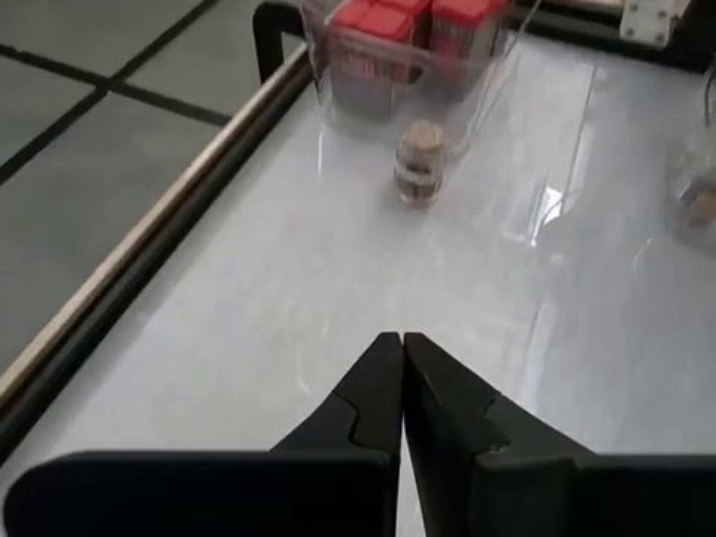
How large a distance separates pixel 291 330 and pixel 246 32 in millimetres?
2132

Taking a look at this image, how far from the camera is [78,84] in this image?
1.903m

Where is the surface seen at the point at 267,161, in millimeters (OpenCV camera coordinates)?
(-81, -96, 435)

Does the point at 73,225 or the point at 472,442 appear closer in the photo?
the point at 472,442

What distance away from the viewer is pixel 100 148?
1.694m

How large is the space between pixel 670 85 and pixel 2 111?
2153 millimetres

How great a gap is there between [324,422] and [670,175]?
47.3 centimetres

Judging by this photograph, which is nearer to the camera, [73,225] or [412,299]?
[412,299]

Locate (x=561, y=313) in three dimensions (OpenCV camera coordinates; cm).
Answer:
(14.7, 3.3, 34.8)

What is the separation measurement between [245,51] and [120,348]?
78.38 inches

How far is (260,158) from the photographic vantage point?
0.437 m

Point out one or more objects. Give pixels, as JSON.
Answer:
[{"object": "red square-topped boxes", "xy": [406, 35]}]

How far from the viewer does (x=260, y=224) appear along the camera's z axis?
0.393 metres

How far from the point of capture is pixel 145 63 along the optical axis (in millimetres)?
1985

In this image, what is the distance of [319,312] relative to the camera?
0.348 metres

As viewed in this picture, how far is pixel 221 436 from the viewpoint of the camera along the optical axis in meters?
0.297

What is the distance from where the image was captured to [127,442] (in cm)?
29.5

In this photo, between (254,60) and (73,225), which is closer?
(73,225)
